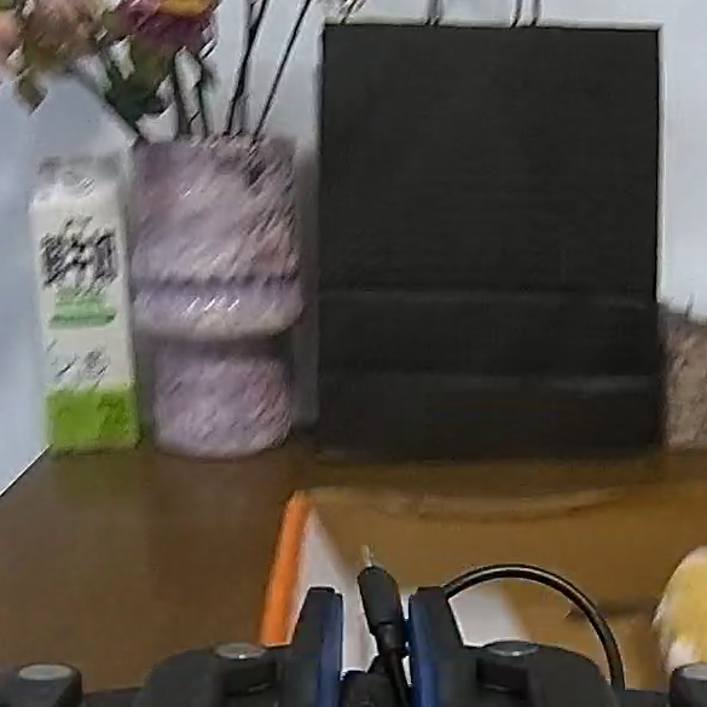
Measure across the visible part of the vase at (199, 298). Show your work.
Physical span ≈ 13.0 cm
Endpoints: (133, 301), (302, 294)
Apparent span = √((302 − 133)² + (301 − 294)²) = 169 px
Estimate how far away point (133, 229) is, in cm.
66.7
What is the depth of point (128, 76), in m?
0.62
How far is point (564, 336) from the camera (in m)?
0.66
